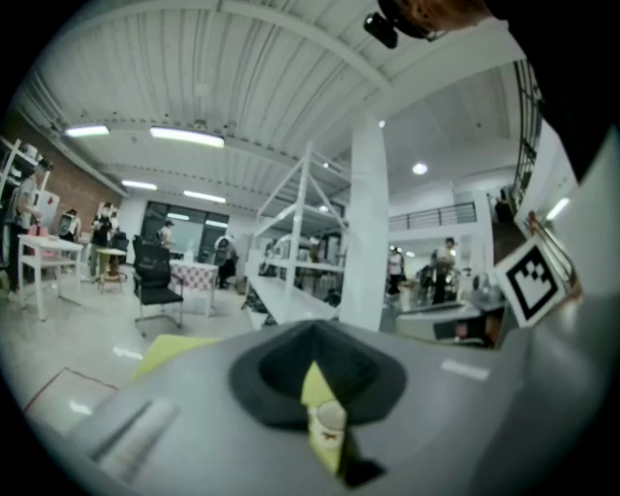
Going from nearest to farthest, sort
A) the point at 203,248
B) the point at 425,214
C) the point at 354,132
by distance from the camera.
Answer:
the point at 354,132 < the point at 203,248 < the point at 425,214

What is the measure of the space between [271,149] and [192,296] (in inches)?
126.62

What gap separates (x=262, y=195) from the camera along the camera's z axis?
4.086 meters

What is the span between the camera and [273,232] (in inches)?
84.44

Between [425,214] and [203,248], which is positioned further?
[425,214]

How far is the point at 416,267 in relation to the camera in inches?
228.10

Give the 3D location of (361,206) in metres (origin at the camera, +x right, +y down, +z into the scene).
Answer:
(0.384, -0.312, 1.059)

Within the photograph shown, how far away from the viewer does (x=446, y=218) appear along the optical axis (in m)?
4.697

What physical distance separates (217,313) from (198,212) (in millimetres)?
3821

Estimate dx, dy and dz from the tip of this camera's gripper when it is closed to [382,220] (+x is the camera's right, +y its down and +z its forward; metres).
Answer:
(0.540, -0.265, 0.947)

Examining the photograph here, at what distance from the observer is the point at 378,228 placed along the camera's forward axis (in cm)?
102.9

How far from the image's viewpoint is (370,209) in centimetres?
100.0

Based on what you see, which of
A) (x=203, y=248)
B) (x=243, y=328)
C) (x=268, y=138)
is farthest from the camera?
(x=203, y=248)

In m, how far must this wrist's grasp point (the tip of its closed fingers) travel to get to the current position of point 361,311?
0.960

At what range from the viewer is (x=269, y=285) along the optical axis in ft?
6.694

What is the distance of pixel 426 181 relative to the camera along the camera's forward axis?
492.4 centimetres

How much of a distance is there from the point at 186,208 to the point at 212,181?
5.540ft

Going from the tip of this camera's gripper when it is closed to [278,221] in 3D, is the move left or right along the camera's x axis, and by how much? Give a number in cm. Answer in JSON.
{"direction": "left", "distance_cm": 33.2}

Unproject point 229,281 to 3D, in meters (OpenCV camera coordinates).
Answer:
(-2.630, 1.084, 4.249)

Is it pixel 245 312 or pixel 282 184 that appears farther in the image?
pixel 245 312

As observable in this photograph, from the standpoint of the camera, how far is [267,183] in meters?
3.505

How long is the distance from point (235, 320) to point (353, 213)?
7.145 feet

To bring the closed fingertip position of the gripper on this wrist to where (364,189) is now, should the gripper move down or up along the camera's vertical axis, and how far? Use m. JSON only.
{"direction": "up", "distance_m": 0.508}

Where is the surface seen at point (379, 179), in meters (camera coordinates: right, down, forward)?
(0.559, -0.562, 1.079)

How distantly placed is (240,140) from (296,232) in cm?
224.3

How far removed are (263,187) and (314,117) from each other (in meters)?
2.517

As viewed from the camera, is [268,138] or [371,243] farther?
[268,138]
